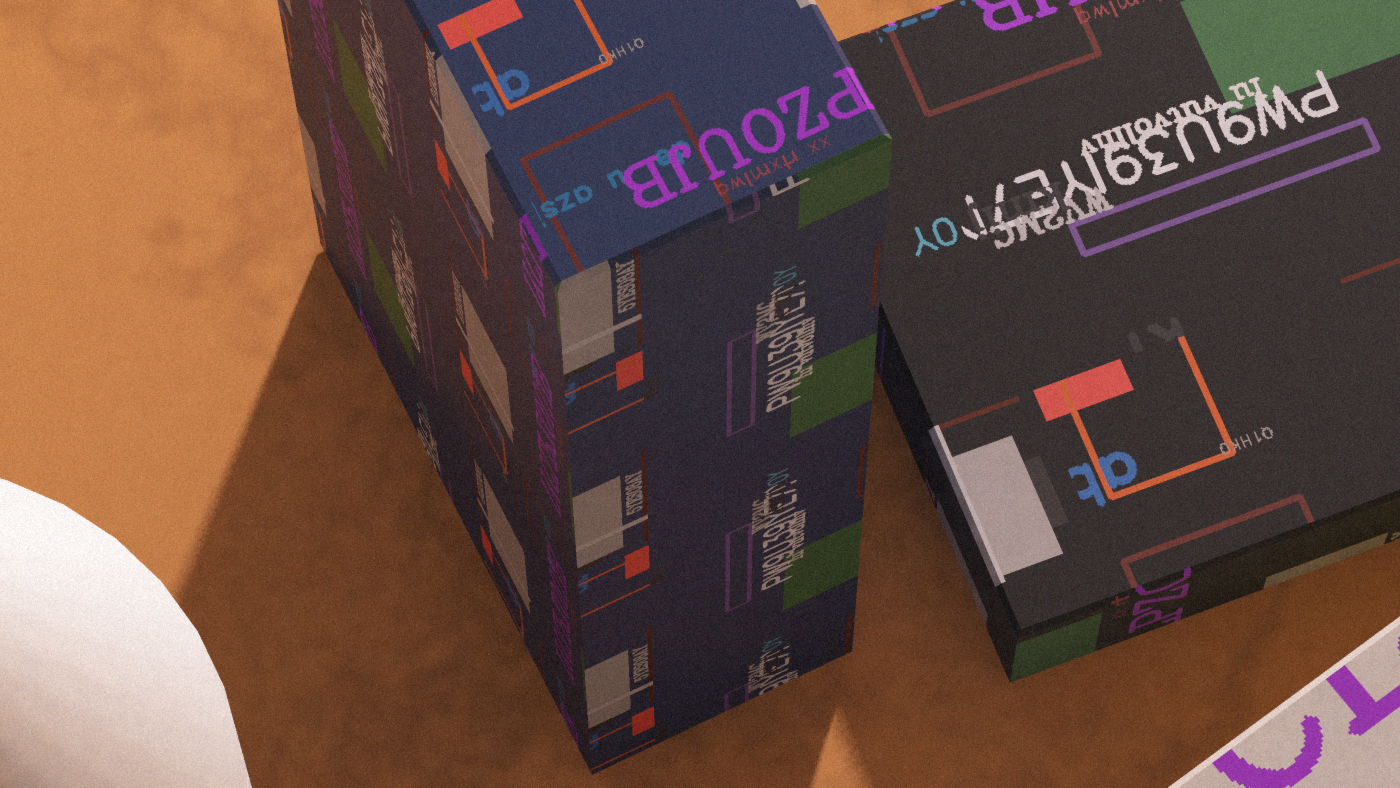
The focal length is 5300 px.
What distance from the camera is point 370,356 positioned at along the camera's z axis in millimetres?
748

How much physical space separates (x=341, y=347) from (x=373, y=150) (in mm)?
98

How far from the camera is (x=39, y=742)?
19.47 inches

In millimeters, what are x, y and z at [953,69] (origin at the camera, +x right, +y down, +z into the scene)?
(35, -45, 741)

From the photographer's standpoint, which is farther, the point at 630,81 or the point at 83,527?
the point at 630,81

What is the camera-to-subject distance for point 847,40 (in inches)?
29.25

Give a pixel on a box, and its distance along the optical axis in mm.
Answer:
[619, 319], 578 mm

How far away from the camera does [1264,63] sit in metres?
0.741

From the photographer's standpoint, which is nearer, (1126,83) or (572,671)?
(572,671)

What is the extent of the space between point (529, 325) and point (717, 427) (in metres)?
0.039

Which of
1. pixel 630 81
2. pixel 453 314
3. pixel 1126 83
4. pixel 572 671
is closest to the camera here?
pixel 630 81

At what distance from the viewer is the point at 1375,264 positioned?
73.0 centimetres

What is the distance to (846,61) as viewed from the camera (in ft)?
1.877

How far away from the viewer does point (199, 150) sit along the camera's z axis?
75.9 cm

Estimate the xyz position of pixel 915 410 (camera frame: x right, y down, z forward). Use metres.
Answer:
(0.030, 0.002, 0.727)

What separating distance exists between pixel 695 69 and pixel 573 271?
0.088ft

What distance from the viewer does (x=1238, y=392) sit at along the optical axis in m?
0.723

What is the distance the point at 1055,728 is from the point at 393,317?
108 mm
